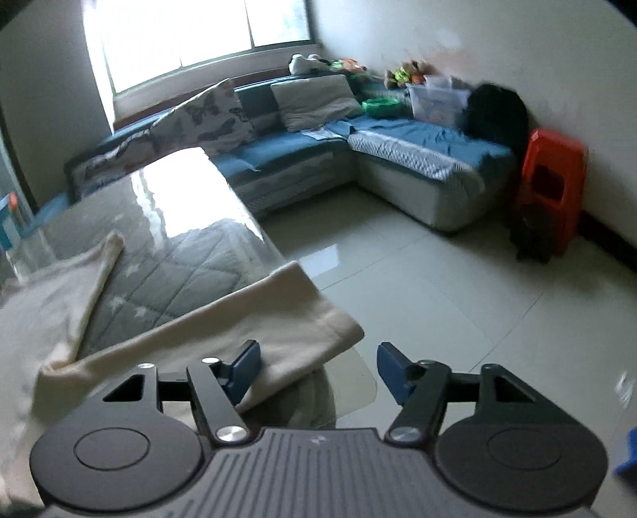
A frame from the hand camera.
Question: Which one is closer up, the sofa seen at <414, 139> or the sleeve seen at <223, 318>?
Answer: sleeve

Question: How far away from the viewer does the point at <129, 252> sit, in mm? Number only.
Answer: 288

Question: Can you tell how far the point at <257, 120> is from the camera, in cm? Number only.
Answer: 182.9

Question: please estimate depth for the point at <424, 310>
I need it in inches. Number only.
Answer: 39.3

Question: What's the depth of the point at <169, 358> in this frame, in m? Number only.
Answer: 0.168

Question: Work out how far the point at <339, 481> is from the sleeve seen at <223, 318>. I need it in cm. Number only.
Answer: 15.8

